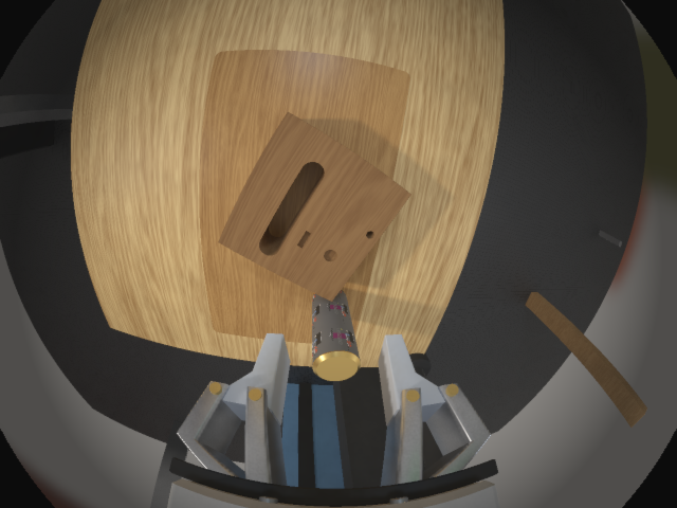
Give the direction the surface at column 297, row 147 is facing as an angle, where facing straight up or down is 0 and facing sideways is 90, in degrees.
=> Approximately 0°
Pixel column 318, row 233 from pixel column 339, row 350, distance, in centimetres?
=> Approximately 12.5 cm
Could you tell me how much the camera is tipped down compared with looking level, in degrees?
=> Approximately 65°
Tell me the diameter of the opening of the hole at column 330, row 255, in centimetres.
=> Approximately 1.5 cm
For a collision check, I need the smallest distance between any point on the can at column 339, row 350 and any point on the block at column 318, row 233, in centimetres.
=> Approximately 1.2 cm
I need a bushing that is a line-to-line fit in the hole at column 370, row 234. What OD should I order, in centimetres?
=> Approximately 0.9 cm
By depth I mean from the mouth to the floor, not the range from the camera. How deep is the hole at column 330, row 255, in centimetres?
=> Approximately 0.5 cm
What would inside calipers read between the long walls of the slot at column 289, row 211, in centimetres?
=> Approximately 2.4 cm
